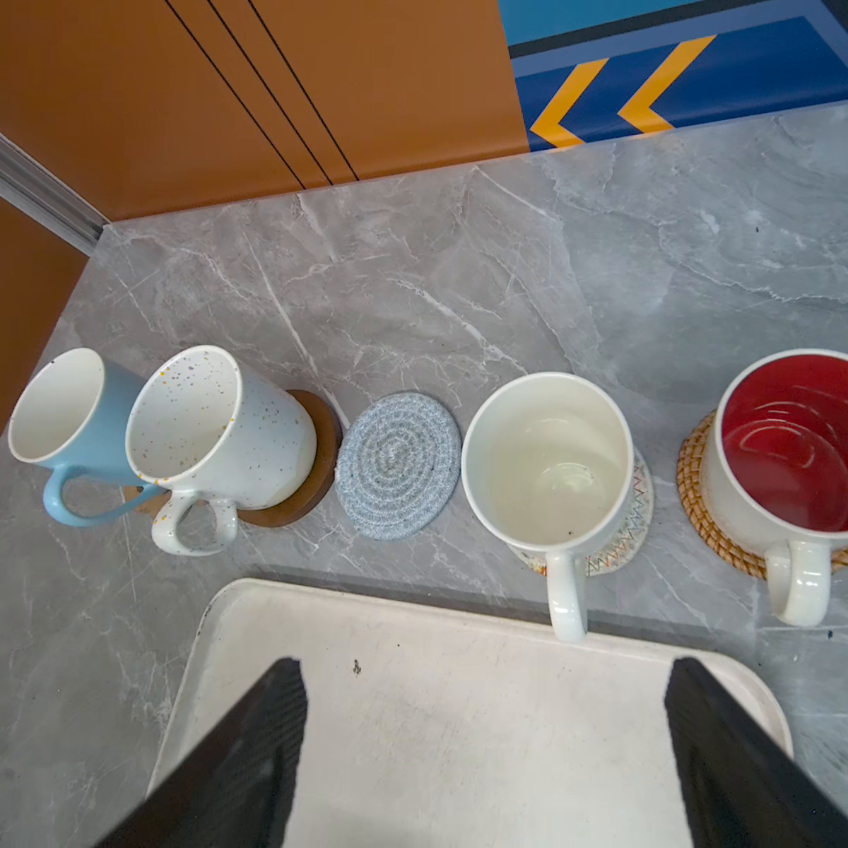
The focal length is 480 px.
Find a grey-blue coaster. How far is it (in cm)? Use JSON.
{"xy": [398, 469], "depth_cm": 36.1}
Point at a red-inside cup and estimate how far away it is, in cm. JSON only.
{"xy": [822, 425], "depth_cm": 27.1}
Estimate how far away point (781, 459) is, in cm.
28.8
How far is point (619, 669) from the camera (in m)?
0.28
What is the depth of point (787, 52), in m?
0.38
